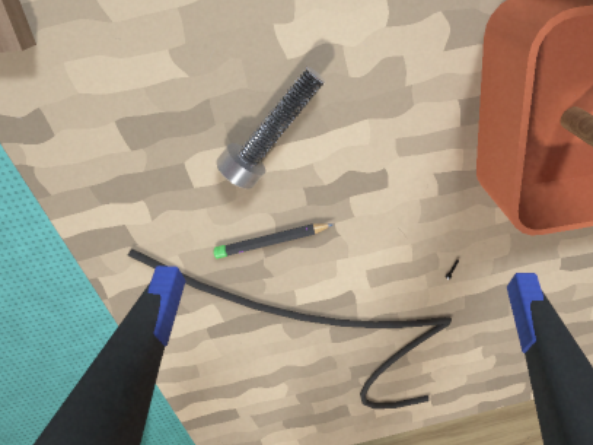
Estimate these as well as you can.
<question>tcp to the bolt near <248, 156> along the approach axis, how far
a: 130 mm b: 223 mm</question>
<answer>a: 130 mm</answer>
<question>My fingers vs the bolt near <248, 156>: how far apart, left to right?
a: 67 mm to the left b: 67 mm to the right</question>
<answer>a: 67 mm to the left</answer>
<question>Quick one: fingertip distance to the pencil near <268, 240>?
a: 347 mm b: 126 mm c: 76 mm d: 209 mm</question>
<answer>d: 209 mm</answer>
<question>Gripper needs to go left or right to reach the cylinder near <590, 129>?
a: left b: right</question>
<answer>b: right</answer>
